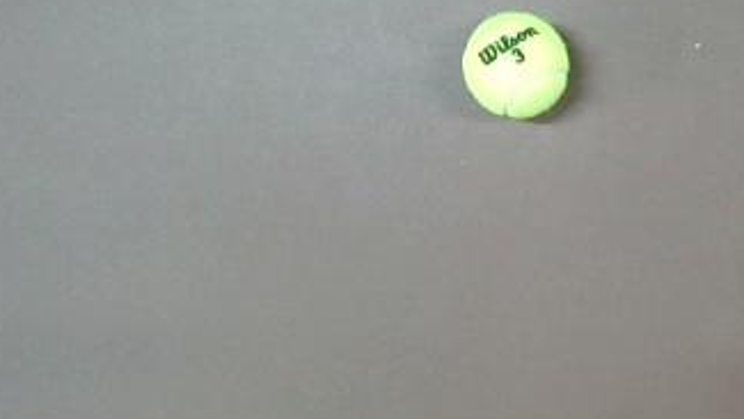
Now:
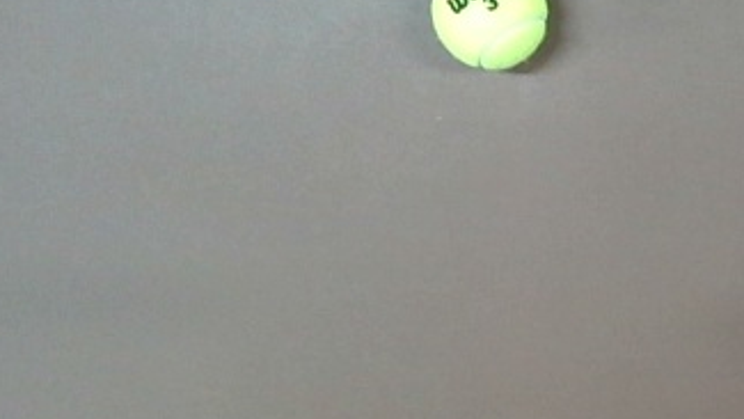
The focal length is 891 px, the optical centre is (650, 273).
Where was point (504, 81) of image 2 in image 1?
[526, 129]
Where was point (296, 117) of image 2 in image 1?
[329, 159]
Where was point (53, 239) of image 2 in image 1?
[91, 269]
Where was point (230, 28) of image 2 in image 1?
[271, 76]
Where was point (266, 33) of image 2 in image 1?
[305, 80]
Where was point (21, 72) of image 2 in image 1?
[74, 112]
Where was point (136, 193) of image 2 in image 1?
[173, 227]
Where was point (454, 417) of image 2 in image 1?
out of view
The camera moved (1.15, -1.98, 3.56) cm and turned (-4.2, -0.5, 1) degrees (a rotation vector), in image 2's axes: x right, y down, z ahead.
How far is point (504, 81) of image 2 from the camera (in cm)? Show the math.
Match in image 1: (526, 129)
Lens distortion: small
Corrected for the turn = (526, 129) rotated by (4.2, 0.5, -1) degrees = (529, 63)
Shift in x = 529 - 504 = 25 px
Pixels from centre = 529 - 650 = -121 px
Depth = (focal length * move right - pixels from centre * move ahead) / shift = (891 * 1.15 - (-121) * 3.56) / 25 = (1024.65 - (-430.76)) / 25 = 1455.41 / 25 = 58.2 cm
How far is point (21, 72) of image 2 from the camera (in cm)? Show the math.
Match in image 1: (74, 112)
Lens distortion: too large to triangulate
Estimated depth ~ 59.0 cm
